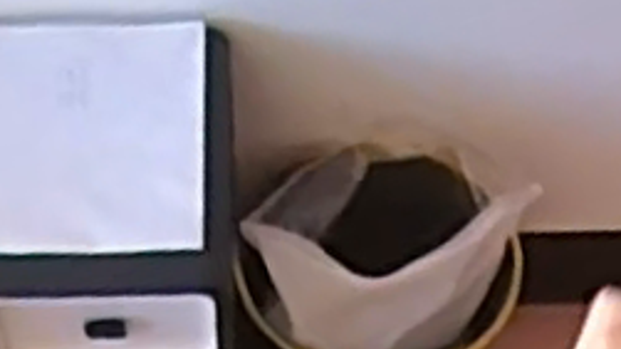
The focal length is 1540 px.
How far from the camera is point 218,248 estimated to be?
3.543ft

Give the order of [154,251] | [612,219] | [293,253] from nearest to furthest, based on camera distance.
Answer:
[154,251] < [293,253] < [612,219]

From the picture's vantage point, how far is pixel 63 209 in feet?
3.567

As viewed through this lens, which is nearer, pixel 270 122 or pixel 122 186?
pixel 122 186

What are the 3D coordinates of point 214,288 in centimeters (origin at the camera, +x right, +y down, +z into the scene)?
(-6.7, 7.9, 107.1)

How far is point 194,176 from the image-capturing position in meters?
1.097

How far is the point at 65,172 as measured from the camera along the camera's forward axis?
3.626 ft

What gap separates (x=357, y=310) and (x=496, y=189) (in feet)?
0.552

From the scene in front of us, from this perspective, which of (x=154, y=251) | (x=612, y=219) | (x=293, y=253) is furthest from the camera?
(x=612, y=219)

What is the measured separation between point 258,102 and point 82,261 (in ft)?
0.863

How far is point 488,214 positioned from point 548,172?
8.69 inches

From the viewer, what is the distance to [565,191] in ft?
4.713

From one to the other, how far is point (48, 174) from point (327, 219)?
0.235m

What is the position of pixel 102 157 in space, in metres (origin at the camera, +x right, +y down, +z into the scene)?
(-0.150, -0.012, 1.110)

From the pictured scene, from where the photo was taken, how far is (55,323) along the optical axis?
1.094 m

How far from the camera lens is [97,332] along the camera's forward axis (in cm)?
110.3

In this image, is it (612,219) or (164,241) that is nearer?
(164,241)

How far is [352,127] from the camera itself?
4.262 feet

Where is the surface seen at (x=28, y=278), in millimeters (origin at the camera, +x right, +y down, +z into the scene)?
(-197, 73, 1071)

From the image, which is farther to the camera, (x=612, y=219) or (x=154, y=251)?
(x=612, y=219)

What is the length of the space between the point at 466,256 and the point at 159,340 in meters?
0.250

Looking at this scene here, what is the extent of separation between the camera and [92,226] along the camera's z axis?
1.078 m
